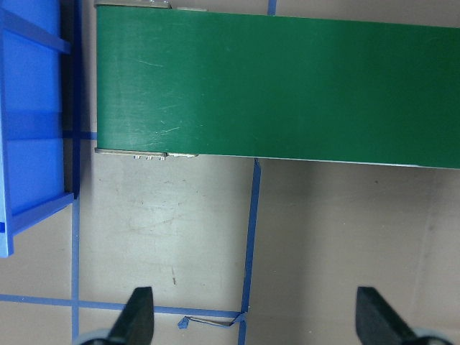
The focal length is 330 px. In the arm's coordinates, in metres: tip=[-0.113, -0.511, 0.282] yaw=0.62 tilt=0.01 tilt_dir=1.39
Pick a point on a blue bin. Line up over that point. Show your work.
Blue bin: pixel (32, 194)
Where the gripper would land: (240, 194)
Error right in the image ≈ -0.231 m
Error up in the image ≈ 0.019 m
Image right, in the arm's axes = (cos(yaw), sin(yaw)) = (cos(0.62), sin(0.62)) = (0.814, 0.581)
Image up, in the arm's axes = (-sin(yaw), cos(yaw)) = (-0.581, 0.814)
Move = error right × image right + error up × image up = -0.231 × (0.814, 0.581) + 0.019 × (-0.581, 0.814) = (-0.199, -0.119) m
Target = tip + move = (-0.113, -0.511) + (-0.199, -0.119) = (-0.312, -0.630) m
Distance to move = √((-0.199)² + (-0.119)²) = 0.232 m
Lined up before the move (within 0.02 m)? 0.232 ≥ 0.02, so no
